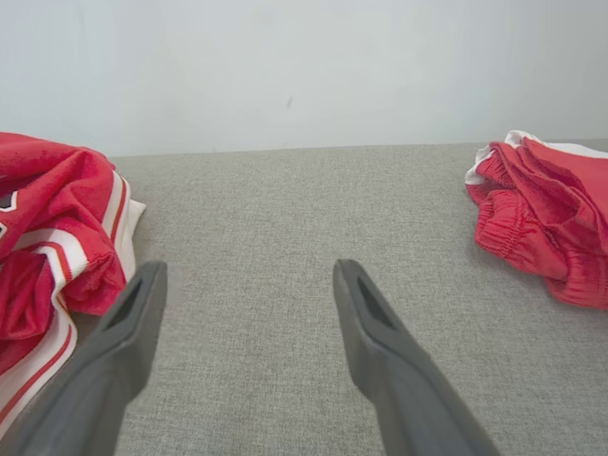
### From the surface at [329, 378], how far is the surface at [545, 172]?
17.2 centimeters

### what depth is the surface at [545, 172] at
25.3 centimeters

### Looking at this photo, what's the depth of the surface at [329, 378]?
19.6 centimeters

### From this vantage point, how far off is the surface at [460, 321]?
22.0 centimeters

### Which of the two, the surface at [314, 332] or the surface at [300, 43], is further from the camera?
the surface at [300, 43]

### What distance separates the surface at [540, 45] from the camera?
49.4 centimeters

